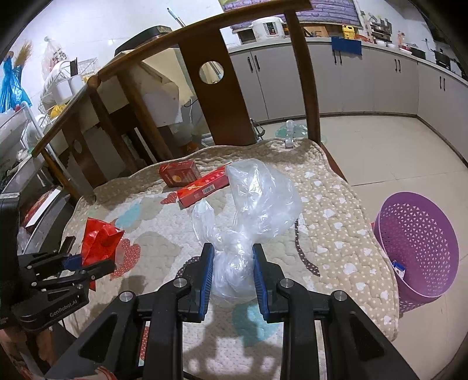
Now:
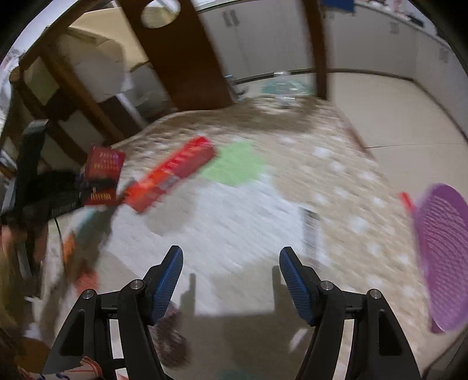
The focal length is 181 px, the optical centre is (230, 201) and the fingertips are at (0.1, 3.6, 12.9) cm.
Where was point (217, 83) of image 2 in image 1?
[245, 128]
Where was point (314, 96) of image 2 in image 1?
[309, 139]
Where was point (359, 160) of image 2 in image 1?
[332, 178]
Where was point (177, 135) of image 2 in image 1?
[214, 161]
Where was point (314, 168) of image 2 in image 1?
[302, 184]
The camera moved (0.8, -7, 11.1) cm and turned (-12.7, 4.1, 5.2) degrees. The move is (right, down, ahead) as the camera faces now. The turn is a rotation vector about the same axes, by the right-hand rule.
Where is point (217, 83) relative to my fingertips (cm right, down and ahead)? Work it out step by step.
Match in image 1: (245, 128)
Lens distortion: too large to triangulate
Depth by eye ≈ 21.3 cm
Right of the camera ≈ -1.8 cm
Down from the camera ≈ -16.6 cm
From the fingertips = (right, down, depth) − fingertips = (-1.8, -16.6, 21.3) − (0.1, 3.6, 12.9) = (-1.9, -20.2, 8.4) cm
Between the fingers? no
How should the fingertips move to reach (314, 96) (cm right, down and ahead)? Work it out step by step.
Match in image 1: (309, 139)
Lens distortion: too large to triangulate
Depth by eye ≈ 21.8 cm
Right of the camera ≈ 12.9 cm
Down from the camera ≈ -15.9 cm
From the fingertips = (right, down, depth) − fingertips = (12.9, -15.9, 21.8) − (0.1, 3.6, 12.9) = (12.8, -19.5, 8.9) cm
Between the fingers? no
